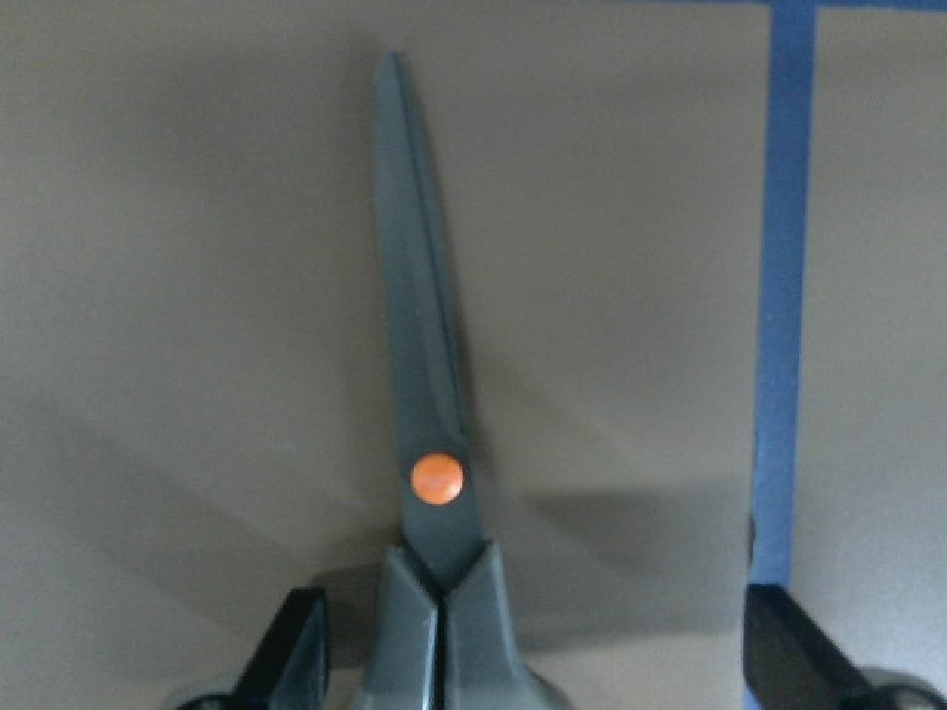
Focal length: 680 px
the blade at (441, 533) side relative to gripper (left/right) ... left
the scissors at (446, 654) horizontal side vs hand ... left
